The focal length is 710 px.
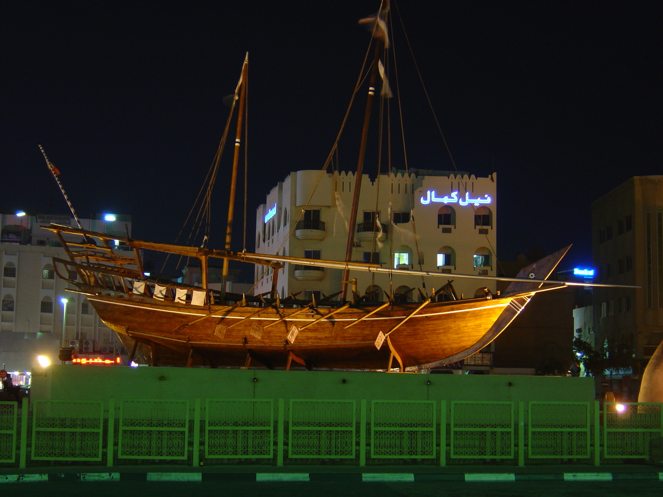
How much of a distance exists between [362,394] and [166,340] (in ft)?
25.9

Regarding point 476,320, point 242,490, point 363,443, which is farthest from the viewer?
point 476,320

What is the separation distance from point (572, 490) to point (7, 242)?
70.2 m

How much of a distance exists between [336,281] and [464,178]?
430 inches

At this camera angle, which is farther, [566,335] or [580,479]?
[566,335]

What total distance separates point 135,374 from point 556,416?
27.9ft

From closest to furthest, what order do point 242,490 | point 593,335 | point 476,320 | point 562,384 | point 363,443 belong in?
point 242,490, point 363,443, point 562,384, point 476,320, point 593,335

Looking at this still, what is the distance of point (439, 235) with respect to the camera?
4681 centimetres

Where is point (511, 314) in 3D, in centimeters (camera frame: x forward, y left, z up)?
(1866, -474, -173)

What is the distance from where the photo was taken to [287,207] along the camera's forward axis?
48.3 metres

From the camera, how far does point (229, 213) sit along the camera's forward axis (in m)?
26.6

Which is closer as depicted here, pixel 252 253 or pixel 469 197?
pixel 252 253

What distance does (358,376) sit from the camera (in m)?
15.4

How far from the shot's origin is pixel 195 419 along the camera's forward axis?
10.5m

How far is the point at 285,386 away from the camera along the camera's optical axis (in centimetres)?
1545

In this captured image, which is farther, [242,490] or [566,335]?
[566,335]

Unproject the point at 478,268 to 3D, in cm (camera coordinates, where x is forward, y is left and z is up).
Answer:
(4700, -974, -130)

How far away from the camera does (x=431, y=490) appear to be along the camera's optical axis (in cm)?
923

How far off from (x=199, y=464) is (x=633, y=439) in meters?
6.94

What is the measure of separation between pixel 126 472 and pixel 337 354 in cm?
1069

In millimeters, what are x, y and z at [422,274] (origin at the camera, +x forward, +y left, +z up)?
(17906, -2304, -647)

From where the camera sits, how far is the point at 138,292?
2169 centimetres

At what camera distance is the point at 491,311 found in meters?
18.7
